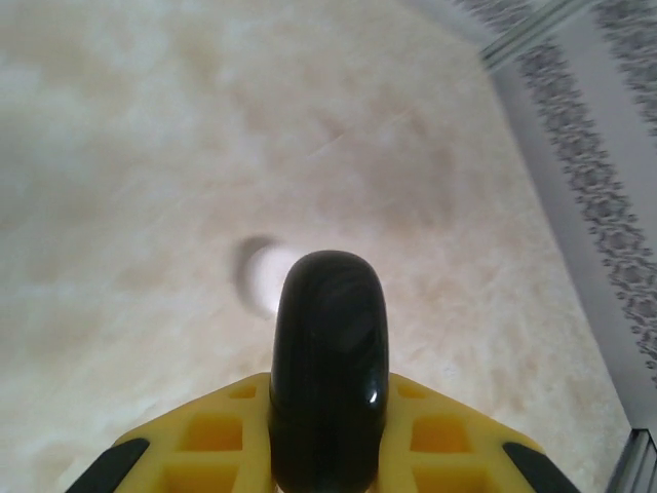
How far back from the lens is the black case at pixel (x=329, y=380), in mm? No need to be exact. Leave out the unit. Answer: 61
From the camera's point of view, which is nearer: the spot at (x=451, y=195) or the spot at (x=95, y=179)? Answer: spot at (x=95, y=179)
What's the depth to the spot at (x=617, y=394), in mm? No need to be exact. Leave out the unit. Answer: 634
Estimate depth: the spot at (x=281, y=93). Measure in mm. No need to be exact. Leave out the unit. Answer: 333
